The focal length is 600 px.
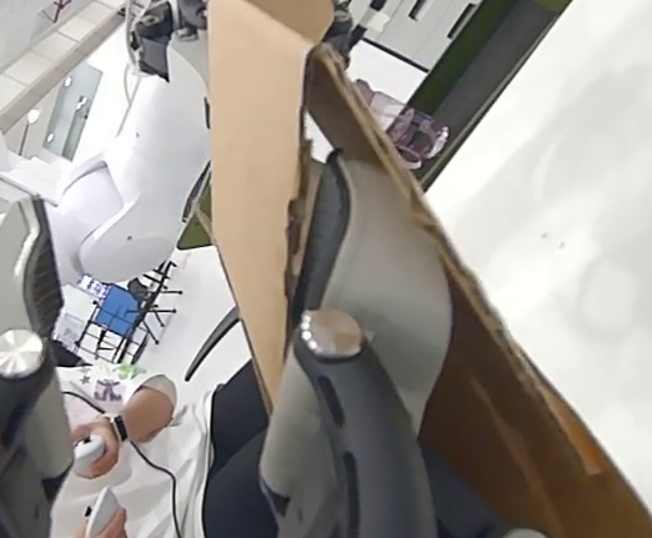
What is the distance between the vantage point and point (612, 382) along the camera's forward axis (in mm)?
342

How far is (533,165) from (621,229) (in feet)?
0.37

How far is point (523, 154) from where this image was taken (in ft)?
1.60

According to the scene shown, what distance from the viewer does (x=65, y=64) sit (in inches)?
219.71

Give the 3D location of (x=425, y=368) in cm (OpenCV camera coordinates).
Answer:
(1.4, 1.3, 9.2)

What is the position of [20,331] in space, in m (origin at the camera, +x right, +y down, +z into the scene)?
(-0.044, 0.009, 0.082)

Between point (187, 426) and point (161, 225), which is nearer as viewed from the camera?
point (161, 225)

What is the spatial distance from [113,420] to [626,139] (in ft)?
2.79

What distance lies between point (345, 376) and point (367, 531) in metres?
0.02

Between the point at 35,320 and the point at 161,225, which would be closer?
the point at 35,320

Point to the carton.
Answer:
(508,442)

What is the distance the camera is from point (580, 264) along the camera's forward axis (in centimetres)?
39.1

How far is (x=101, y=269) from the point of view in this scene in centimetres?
48.3

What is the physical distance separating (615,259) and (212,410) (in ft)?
2.57

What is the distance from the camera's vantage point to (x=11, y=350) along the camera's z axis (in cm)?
7.8

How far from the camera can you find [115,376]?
39.95 inches

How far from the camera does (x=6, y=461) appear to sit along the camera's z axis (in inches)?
2.73
